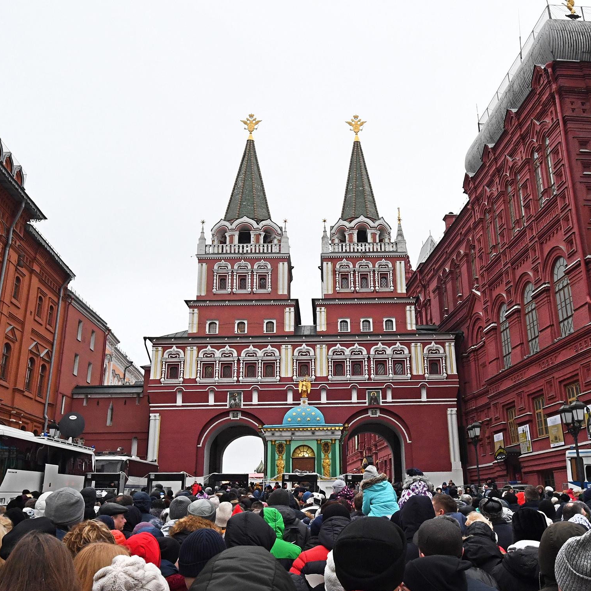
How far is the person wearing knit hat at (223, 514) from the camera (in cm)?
698.0
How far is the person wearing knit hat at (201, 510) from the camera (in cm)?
691.0
